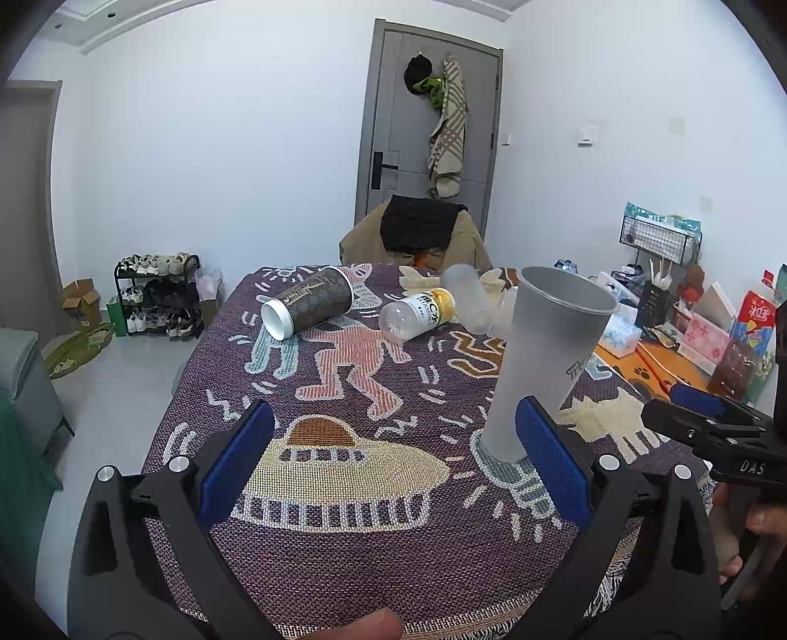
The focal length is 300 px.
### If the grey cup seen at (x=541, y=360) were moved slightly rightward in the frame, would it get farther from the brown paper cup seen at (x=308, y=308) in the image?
yes

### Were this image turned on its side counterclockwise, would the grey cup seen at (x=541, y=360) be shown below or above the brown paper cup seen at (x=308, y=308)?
above

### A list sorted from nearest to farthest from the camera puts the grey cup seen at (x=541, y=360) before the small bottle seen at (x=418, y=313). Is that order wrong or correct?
correct

